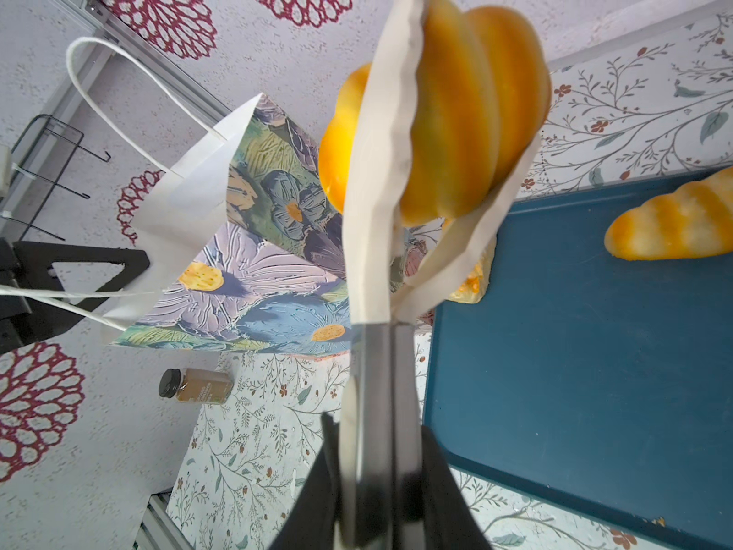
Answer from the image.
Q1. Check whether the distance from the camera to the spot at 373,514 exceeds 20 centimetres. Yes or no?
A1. No.

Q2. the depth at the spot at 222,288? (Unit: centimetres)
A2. Approximately 22.3 centimetres.

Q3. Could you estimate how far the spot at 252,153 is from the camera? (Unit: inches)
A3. Around 8.9 inches.

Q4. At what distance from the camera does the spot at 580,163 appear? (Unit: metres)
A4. The spot at 580,163 sits about 0.328 metres away.

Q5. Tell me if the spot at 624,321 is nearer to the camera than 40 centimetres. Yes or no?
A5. Yes.

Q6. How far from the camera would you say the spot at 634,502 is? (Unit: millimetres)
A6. Roughly 219 millimetres.

